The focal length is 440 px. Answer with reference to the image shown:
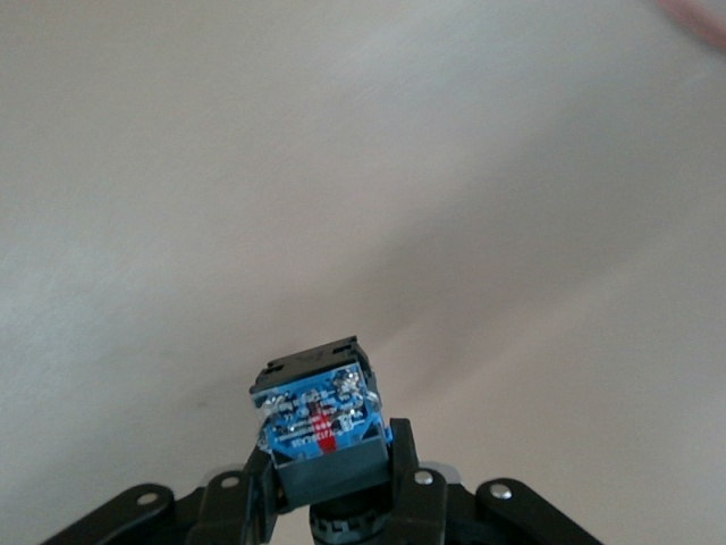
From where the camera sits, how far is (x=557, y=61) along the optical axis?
0.727 ft

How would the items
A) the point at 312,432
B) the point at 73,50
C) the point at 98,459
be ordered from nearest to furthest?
the point at 312,432 → the point at 73,50 → the point at 98,459

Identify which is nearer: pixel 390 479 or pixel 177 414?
pixel 390 479

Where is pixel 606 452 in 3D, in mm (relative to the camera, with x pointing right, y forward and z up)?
(151, 274, -110)

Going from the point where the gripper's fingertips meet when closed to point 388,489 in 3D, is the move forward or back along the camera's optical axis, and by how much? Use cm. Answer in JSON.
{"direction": "back", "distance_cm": 3.0}

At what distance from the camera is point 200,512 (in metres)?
0.103

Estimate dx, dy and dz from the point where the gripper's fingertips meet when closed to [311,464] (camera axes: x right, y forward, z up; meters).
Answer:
(-0.006, -0.036, 0.007)

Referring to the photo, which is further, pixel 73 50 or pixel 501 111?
pixel 501 111

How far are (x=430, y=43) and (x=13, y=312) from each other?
0.758 ft

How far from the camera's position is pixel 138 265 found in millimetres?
205

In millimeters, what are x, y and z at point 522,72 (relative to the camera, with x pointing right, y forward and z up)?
(78, 220, 103)

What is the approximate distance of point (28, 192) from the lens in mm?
191

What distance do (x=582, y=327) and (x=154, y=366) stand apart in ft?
0.765

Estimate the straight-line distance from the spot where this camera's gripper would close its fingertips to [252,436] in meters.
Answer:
0.086

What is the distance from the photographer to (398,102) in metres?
0.212

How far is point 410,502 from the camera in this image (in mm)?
103

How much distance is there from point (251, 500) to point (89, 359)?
145 mm

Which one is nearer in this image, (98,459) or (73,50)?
(73,50)

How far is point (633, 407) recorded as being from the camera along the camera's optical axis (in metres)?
0.271

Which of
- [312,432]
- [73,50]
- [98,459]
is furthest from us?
[98,459]

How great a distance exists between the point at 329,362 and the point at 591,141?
0.623ft

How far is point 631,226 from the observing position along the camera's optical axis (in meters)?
0.247

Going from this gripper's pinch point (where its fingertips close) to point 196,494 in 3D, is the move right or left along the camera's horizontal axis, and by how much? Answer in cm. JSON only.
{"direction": "left", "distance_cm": 3.6}

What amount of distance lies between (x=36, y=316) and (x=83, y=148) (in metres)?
0.080

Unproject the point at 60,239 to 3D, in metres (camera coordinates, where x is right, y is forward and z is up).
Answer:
(-0.138, 0.197, 0.017)

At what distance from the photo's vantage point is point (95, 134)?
19.1 centimetres

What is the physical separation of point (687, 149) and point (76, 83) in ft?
1.017
